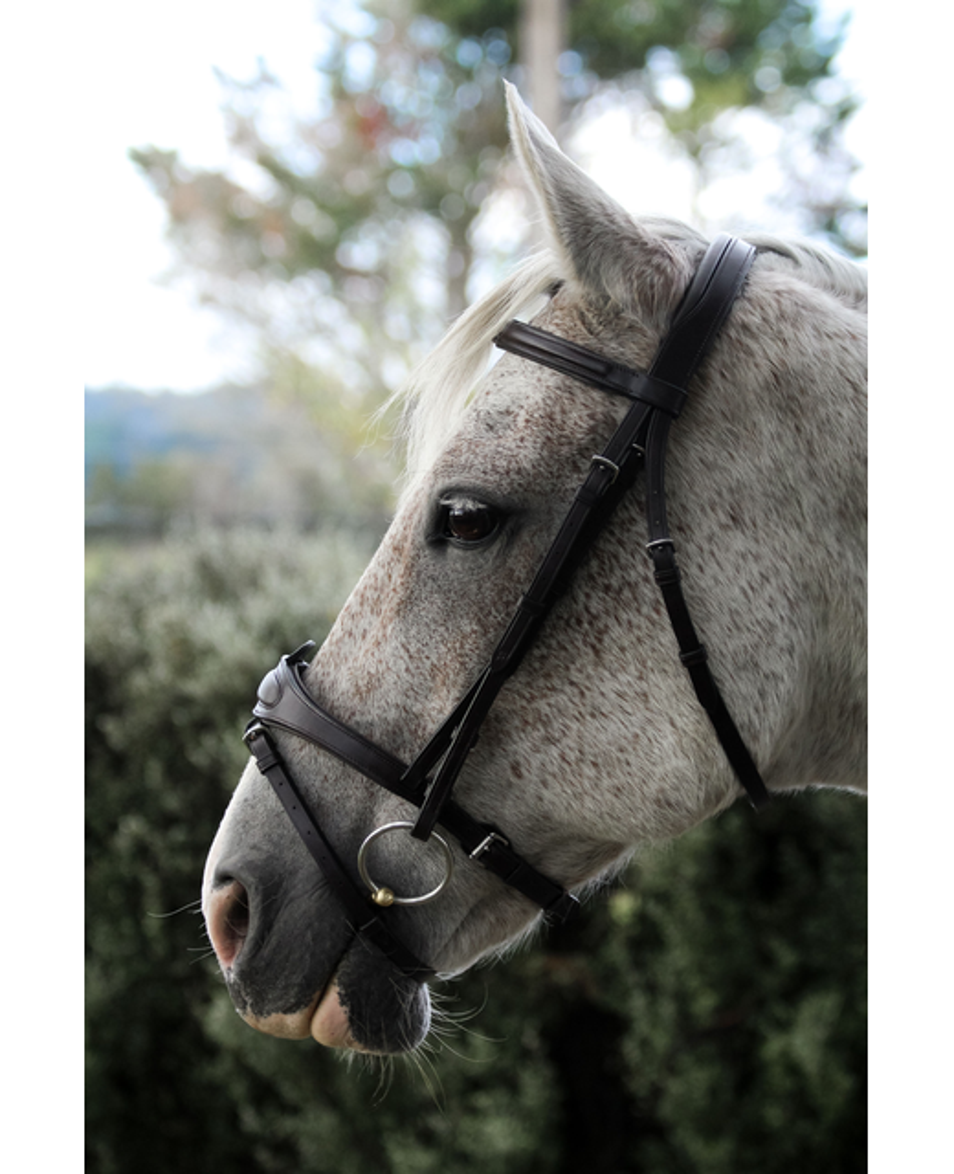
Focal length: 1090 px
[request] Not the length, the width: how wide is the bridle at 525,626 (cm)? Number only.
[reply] 35.5
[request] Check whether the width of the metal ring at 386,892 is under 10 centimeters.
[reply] Yes
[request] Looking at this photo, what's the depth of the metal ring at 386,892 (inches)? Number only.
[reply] 31.9
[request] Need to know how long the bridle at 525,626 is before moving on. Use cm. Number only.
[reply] 57.7
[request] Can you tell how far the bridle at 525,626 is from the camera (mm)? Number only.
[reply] 786
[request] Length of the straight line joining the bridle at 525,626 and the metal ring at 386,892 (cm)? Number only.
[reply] 22.4
